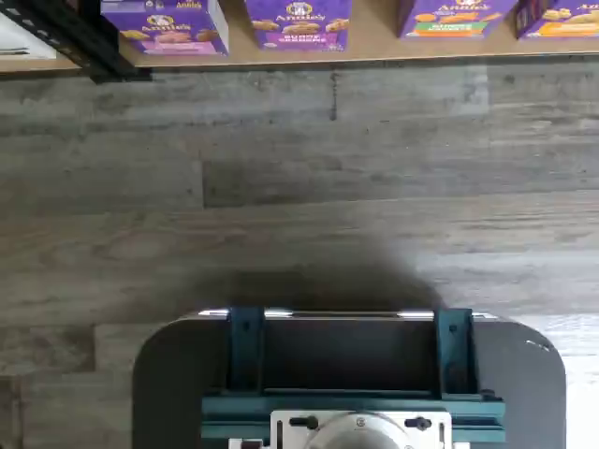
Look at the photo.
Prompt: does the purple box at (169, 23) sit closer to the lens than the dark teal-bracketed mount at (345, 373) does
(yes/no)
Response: no

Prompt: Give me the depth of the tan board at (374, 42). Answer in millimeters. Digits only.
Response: 920

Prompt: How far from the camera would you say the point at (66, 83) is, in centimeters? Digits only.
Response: 100.2

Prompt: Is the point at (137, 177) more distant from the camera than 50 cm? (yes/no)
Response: yes

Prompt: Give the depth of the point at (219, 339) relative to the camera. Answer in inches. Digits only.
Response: 25.9

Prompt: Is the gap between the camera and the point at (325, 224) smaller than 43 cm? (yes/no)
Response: no

